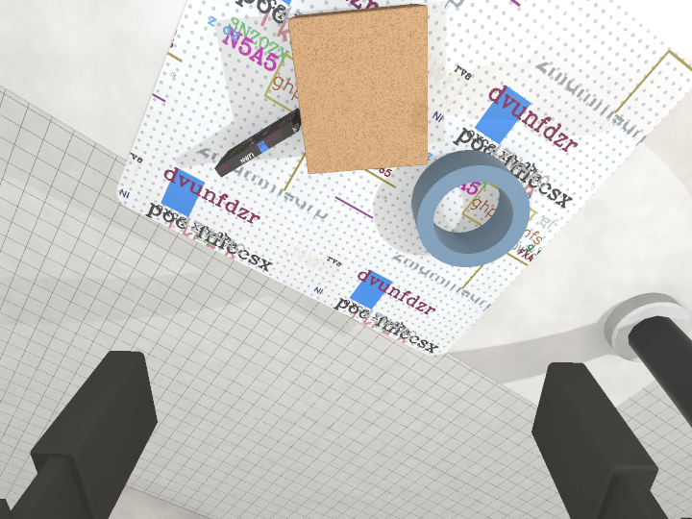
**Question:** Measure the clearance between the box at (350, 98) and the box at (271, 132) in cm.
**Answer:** 0.6 cm.

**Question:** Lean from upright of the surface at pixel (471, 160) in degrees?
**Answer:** 0 degrees.

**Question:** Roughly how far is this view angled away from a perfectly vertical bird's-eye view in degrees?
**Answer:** 30 degrees.

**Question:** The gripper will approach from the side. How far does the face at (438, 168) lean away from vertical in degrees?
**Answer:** 0 degrees.

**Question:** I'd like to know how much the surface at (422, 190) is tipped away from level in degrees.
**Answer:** 89 degrees.

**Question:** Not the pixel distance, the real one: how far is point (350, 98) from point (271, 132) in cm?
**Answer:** 8.2 cm.

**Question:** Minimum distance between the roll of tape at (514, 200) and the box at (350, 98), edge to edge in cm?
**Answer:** 2.9 cm.

